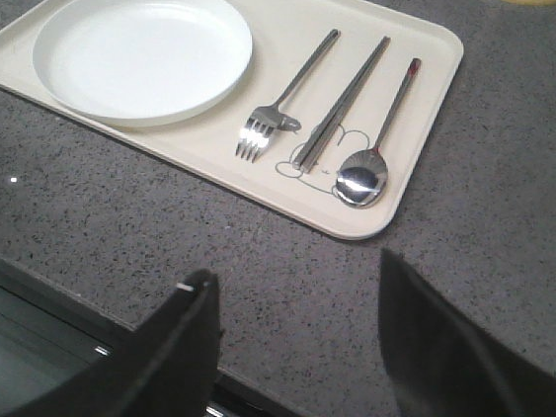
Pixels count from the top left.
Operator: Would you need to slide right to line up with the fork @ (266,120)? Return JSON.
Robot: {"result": false}
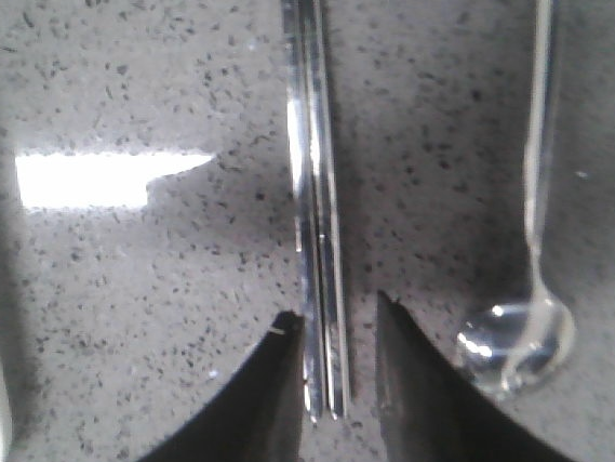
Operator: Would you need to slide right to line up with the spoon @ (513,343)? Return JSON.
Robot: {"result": true}
